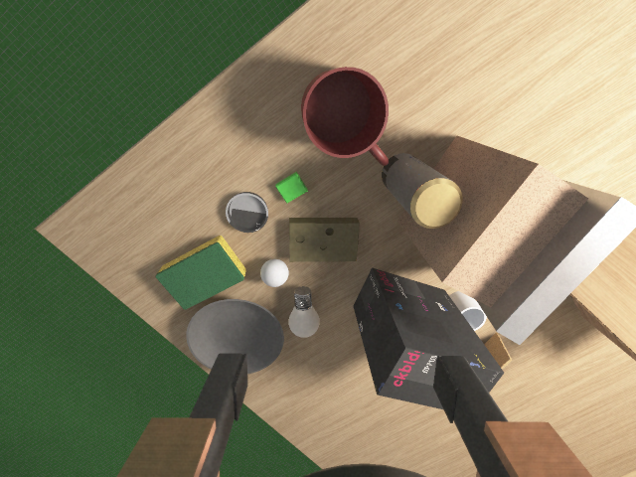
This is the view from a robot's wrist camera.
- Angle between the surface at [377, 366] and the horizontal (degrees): 90
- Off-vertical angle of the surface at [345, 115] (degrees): 90
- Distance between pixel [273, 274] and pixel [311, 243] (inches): 2.6
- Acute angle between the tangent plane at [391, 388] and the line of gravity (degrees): 90
